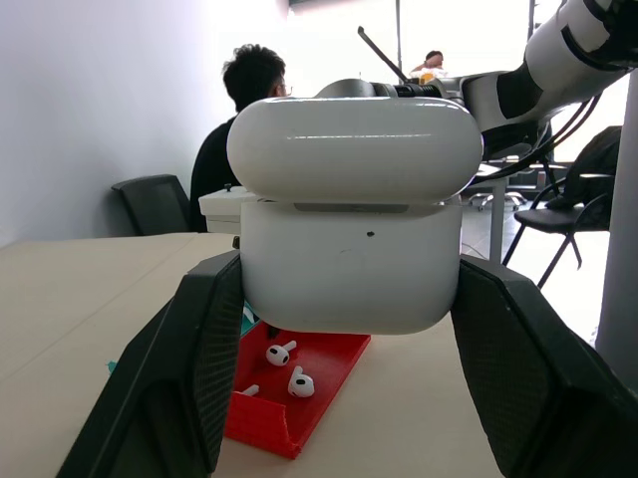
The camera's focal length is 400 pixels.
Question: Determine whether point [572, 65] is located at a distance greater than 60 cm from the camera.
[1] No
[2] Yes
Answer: [1] No

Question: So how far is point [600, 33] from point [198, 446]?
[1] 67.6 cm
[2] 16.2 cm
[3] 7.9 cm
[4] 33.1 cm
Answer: [4] 33.1 cm

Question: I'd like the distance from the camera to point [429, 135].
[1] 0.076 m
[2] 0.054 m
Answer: [1] 0.076 m

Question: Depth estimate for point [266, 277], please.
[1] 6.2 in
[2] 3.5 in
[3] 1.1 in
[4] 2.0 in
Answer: [2] 3.5 in

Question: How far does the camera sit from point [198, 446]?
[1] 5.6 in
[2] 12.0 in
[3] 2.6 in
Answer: [3] 2.6 in

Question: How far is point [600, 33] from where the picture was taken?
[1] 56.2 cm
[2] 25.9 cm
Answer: [2] 25.9 cm

